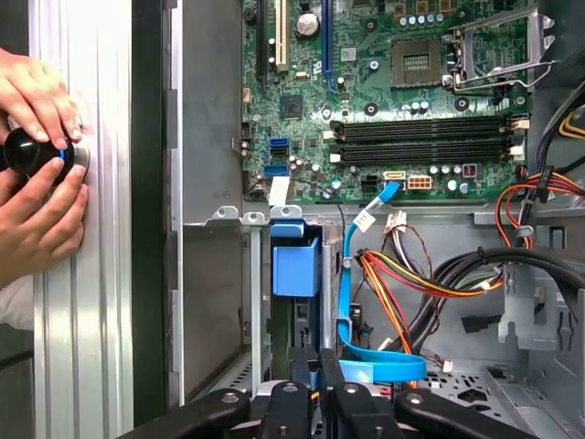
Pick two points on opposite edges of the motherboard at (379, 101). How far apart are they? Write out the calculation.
Physical size ≈ 24.1 cm
Opposite edges: (242, 101), (527, 101)
Apparent size = 527 − 242 = 285 px
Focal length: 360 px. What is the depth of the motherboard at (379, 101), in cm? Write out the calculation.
Distance from the camera = focal length × physical size ÷ apparent size = 360 × 24.1 ÷ 285 = 30.4 cm
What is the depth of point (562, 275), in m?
0.210
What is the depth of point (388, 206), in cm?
32.2
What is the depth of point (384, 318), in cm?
33.0
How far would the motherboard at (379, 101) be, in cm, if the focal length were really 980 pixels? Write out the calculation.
Distance from the camera = focal length × physical size ÷ apparent size = 980 × 24.1 ÷ 285 = 82.9 cm
